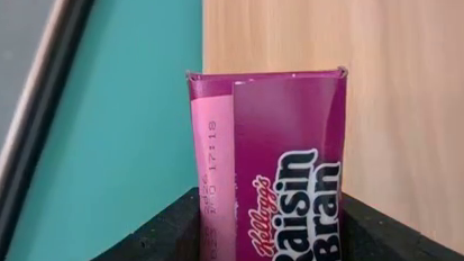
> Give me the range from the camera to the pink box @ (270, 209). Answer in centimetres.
The camera is 8.0 cm from the pink box @ (270, 209).
